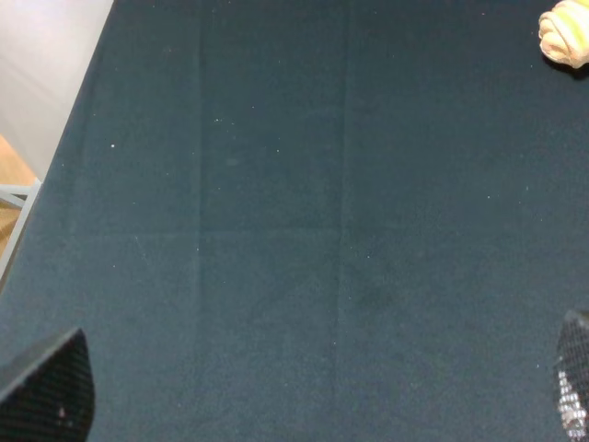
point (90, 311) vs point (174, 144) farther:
Point (174, 144)
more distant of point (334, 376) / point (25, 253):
Point (25, 253)
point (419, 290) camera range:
14.5 inches
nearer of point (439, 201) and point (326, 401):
Point (326, 401)
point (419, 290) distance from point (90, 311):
8.6 inches
